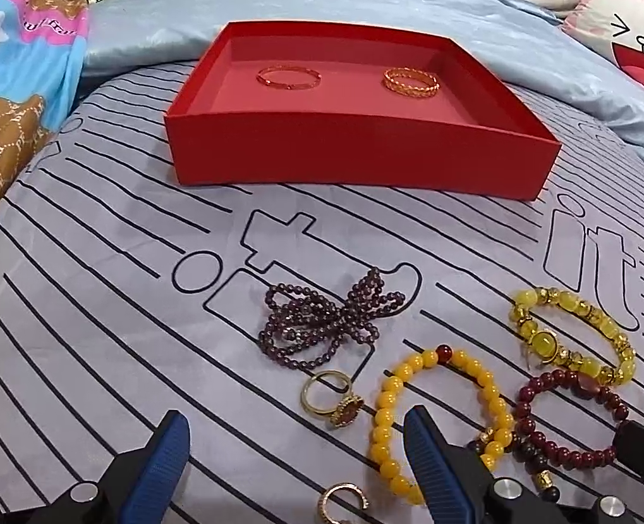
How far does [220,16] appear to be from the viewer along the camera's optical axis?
0.41 m

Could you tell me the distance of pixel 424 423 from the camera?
0.10 m

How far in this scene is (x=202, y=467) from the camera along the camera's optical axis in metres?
0.12

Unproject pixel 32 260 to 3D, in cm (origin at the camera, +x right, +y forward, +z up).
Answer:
(-16.8, 18.2, 0.6)

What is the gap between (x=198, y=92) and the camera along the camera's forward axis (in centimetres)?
25.8

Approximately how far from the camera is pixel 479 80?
1.024ft

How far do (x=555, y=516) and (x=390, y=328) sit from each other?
115 mm

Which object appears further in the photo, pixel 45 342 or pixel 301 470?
pixel 45 342

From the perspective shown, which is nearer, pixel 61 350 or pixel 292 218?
pixel 61 350

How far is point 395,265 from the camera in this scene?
0.20m

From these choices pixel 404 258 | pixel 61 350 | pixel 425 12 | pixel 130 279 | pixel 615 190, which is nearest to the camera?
pixel 61 350

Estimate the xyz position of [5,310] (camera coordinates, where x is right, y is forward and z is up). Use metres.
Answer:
(-0.170, 0.157, -0.020)

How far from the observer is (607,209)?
261 mm

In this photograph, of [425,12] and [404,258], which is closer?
[404,258]

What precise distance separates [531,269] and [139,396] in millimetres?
213

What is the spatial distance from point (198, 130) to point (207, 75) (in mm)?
117

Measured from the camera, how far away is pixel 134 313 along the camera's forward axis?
0.17 metres

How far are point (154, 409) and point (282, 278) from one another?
85mm

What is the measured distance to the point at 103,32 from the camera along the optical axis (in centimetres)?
38.4

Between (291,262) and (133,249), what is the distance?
0.09m

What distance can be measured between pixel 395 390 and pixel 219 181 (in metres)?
0.16

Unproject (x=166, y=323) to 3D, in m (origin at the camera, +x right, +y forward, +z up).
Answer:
(-0.070, 0.163, -0.027)

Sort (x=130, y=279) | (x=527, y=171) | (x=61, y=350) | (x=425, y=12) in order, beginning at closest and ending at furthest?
(x=61, y=350), (x=130, y=279), (x=527, y=171), (x=425, y=12)
